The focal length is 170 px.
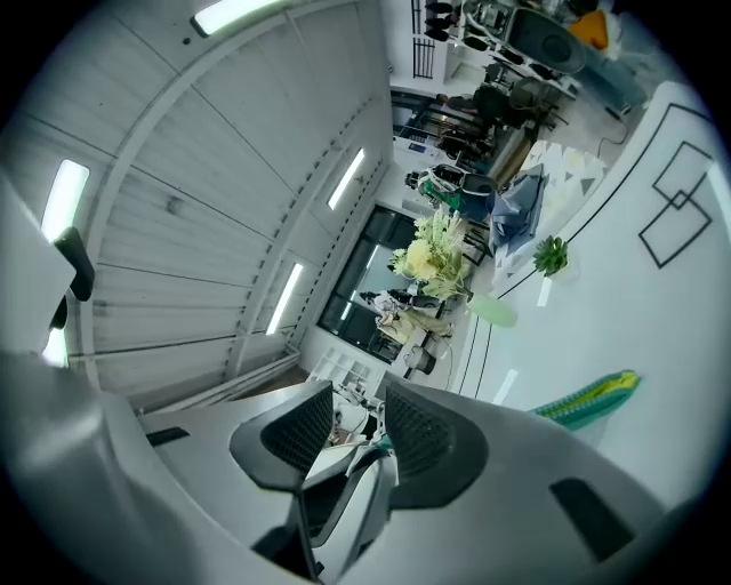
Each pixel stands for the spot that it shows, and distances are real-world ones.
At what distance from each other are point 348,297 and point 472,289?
2.63m

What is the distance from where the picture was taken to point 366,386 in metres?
3.27

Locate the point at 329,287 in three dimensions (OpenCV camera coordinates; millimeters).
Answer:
(-734, -220, 3947)

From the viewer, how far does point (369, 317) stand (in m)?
4.01

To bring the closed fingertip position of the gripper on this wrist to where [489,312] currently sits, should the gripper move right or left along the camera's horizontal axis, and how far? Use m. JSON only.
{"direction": "right", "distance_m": 0.297}

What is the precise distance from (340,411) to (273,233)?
240.7 cm

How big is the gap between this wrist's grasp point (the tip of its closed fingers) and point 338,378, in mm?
3624

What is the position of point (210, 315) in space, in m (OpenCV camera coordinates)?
(-1.835, 0.232, 1.704)

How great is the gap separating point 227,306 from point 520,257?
278.0 centimetres

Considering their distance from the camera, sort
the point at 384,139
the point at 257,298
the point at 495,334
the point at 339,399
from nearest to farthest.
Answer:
the point at 495,334 → the point at 339,399 → the point at 257,298 → the point at 384,139

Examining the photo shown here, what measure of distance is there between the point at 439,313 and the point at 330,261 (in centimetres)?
269.1

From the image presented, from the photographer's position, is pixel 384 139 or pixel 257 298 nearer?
pixel 257 298

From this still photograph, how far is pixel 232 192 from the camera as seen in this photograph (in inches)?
52.12

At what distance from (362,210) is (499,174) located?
121.20 inches

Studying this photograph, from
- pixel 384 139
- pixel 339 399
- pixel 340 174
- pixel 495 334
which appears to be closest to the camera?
pixel 495 334

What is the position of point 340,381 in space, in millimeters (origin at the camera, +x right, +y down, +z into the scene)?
(-409, 1713, 3288)

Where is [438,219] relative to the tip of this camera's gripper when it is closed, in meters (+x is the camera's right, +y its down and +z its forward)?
(0.175, -0.222, 0.234)

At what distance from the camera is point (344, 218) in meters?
3.76

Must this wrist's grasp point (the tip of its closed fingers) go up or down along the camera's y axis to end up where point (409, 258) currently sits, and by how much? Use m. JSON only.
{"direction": "up", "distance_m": 0.141}

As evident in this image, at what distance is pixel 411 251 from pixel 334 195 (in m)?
2.46

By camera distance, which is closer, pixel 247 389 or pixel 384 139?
pixel 247 389

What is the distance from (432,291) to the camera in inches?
15.94

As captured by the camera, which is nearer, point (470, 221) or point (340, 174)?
point (470, 221)

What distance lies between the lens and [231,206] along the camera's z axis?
1.39 metres

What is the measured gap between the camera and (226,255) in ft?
5.31

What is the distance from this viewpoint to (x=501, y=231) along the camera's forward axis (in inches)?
25.76

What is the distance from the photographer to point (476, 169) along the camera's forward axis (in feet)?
11.16
